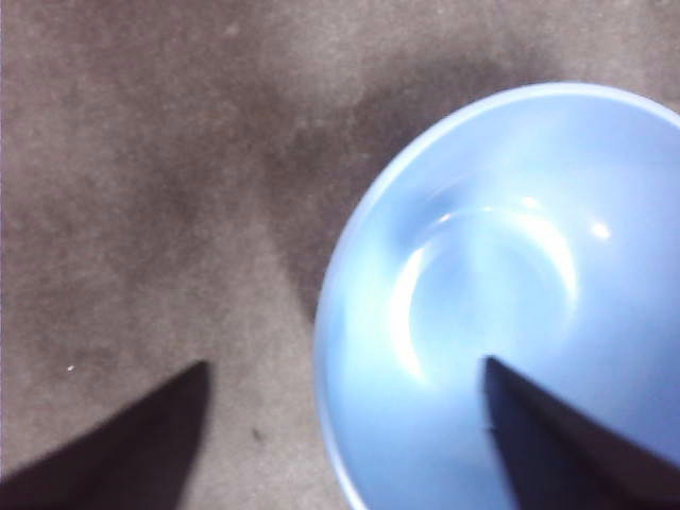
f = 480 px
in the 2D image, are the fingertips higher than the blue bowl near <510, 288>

No.

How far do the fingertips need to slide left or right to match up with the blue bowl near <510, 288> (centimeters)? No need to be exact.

6 centimeters right.

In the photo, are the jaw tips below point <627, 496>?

No.

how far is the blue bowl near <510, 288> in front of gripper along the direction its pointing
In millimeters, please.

48 millimeters.

